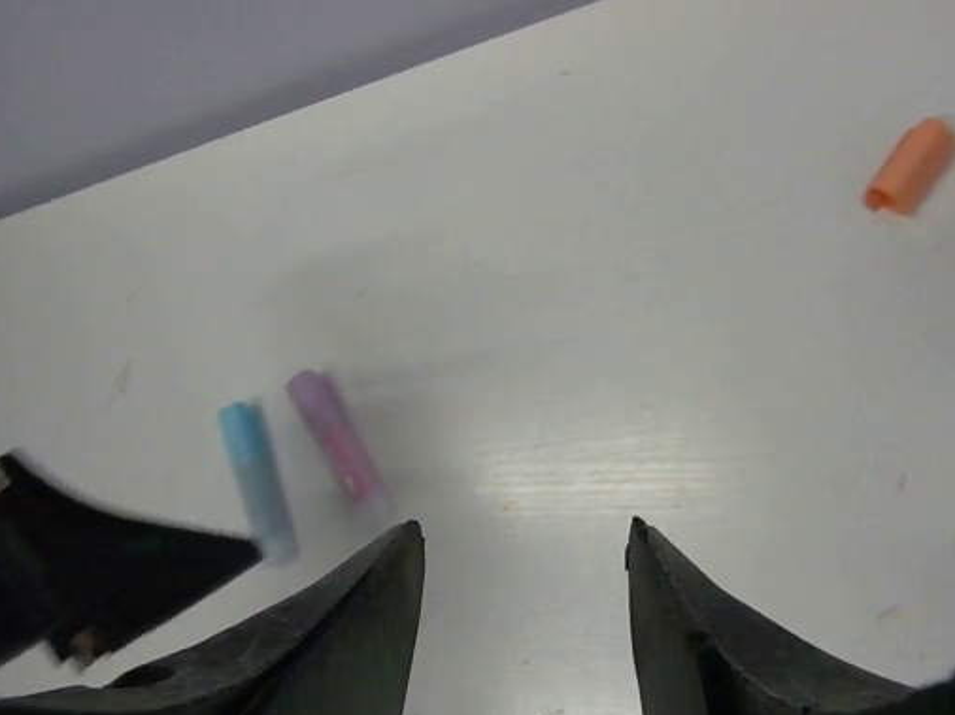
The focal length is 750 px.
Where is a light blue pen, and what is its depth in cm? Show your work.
Location: (242, 423)
Edges: (236, 402), (280, 564)
Apparent size = sqrt((280 - 236)**2 + (564 - 402)**2) = 168 px
Actual size ~ 11.8 cm
Distance from the camera = focal length * actual size / apparent size = 750 * 11.8 / 168 = 52.7 cm
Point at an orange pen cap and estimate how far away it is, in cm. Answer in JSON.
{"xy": [925, 149], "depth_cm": 34.1}
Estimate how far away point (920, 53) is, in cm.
36.1
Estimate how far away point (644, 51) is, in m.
0.423
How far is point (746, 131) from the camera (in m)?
0.395
